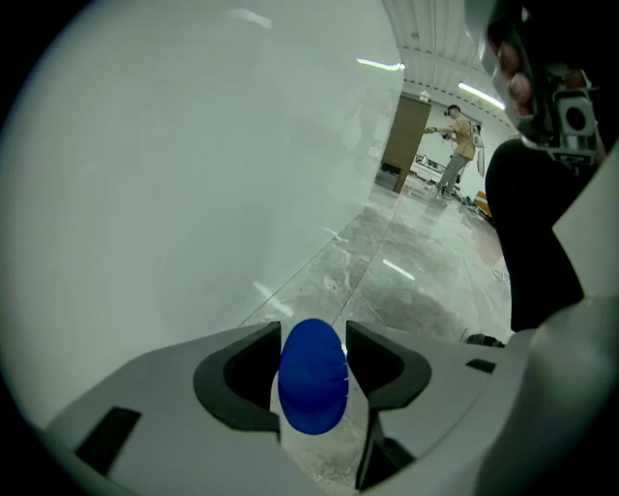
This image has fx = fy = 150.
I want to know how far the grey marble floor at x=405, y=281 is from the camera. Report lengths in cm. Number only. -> 35.8
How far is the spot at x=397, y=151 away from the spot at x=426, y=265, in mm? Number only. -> 1049
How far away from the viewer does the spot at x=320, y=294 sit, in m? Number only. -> 0.301
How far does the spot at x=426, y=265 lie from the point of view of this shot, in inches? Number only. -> 16.6
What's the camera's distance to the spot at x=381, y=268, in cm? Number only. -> 38.4
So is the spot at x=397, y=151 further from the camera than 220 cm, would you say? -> No
